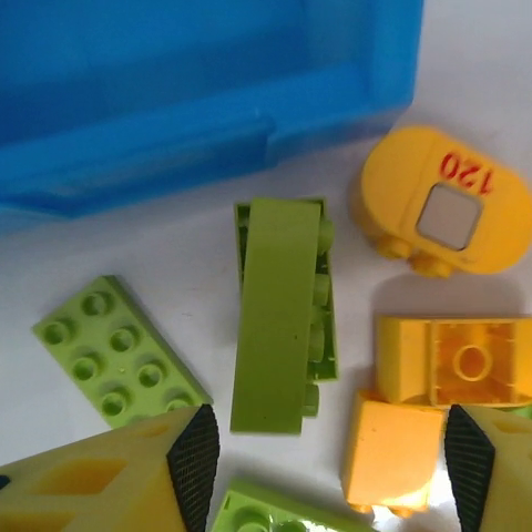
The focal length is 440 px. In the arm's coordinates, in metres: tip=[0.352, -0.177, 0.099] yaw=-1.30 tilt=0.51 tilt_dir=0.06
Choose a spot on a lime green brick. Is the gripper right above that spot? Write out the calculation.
Lime green brick: pixel (278, 315)
Where the gripper would land: (319, 394)
Offset right in the image ≈ -0.011 m
Offset up in the image ≈ 0.023 m
Image right, in the arm's axes = (cos(yaw), sin(yaw)) = (cos(-1.30), sin(-1.30)) = (0.267, -0.964)
Image up, in the arm's axes = (-sin(yaw), cos(yaw)) = (0.964, 0.267)
Move = offset right × image right + offset up × image up = -0.011 × (0.267, -0.964) + 0.023 × (0.964, 0.267) = (0.019, 0.017) m
Target = tip + move = (0.352, -0.177) + (0.019, 0.017) = (0.371, -0.160) m
Distance to move = √(0.019² + 0.017²) = 0.025 m
Lined up (within 0.02 m)? 0.025 ≥ 0.02, so no
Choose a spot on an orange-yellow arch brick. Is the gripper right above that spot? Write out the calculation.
Orange-yellow arch brick: pixel (458, 360)
Where the gripper would land: (319, 394)
Offset right in the image ≈ 0.053 m
Offset up in the image ≈ 0.004 m
Image right, in the arm's axes = (cos(yaw), sin(yaw)) = (cos(-1.30), sin(-1.30)) = (0.267, -0.964)
Image up, in the arm's axes = (-sin(yaw), cos(yaw)) = (0.964, 0.267)
Move = offset right × image right + offset up × image up = 0.053 × (0.267, -0.964) + 0.004 × (0.964, 0.267) = (0.018, -0.050) m
Target = tip + move = (0.352, -0.177) + (0.018, -0.050) = (0.370, -0.227) m
Distance to move = √(0.018² + (-0.050)²) = 0.053 m
Lined up (within 0.02 m)? 0.053 ≥ 0.02, so no
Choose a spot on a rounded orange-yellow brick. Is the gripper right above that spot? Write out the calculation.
Rounded orange-yellow brick: pixel (446, 205)
Where the gripper would land: (319, 394)
Offset right in the image ≈ 0.045 m
Offset up in the image ≈ 0.057 m
Image right, in the arm's axes = (cos(yaw), sin(yaw)) = (cos(-1.30), sin(-1.30)) = (0.267, -0.964)
Image up, in the arm's axes = (-sin(yaw), cos(yaw)) = (0.964, 0.267)
Move = offset right × image right + offset up × image up = 0.045 × (0.267, -0.964) + 0.057 × (0.964, 0.267) = (0.067, -0.028) m
Target = tip + move = (0.352, -0.177) + (0.067, -0.028) = (0.419, -0.205) m
Distance to move = √(0.067² + (-0.028)²) = 0.073 m
Lined up (within 0.02 m)? 0.073 ≥ 0.02, so no
